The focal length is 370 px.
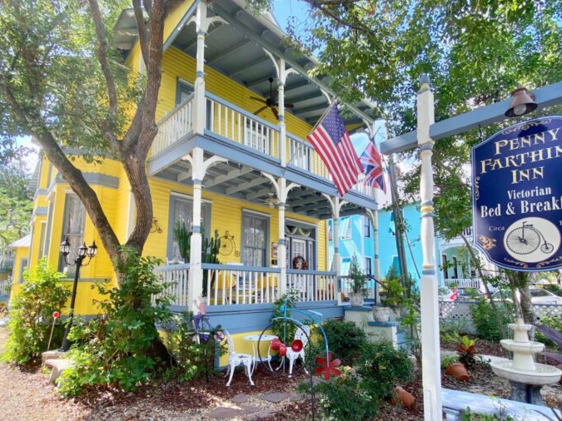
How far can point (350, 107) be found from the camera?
10886 millimetres

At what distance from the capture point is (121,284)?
6.00m

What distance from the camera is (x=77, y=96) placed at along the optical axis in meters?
7.50

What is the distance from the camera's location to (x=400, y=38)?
584cm

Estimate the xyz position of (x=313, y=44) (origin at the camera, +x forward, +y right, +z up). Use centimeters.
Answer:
(668, 59, 301)

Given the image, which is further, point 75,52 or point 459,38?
point 75,52

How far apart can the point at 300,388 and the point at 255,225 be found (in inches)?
292

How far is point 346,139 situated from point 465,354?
4.78 metres

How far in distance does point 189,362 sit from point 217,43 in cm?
743

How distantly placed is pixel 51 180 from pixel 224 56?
6.75 meters

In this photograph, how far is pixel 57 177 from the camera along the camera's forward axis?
9.68 metres

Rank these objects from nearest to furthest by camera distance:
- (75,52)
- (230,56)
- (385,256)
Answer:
1. (75,52)
2. (230,56)
3. (385,256)

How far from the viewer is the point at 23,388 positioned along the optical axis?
6213 mm

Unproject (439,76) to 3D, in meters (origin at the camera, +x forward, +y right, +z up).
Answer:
(7.23, 3.14, 2.65)

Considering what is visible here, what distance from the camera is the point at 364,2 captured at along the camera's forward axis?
6.60 metres

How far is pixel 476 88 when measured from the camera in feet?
23.0

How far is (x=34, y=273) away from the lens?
8.10m

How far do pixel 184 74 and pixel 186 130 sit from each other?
9.60ft

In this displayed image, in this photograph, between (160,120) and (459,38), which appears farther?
(160,120)

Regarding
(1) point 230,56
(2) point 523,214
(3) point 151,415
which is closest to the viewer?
(2) point 523,214

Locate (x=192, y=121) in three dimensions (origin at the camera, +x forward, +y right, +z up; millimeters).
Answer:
(7347, -1733, 1765)

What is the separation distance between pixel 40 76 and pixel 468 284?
2317 centimetres

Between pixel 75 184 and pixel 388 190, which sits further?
pixel 388 190
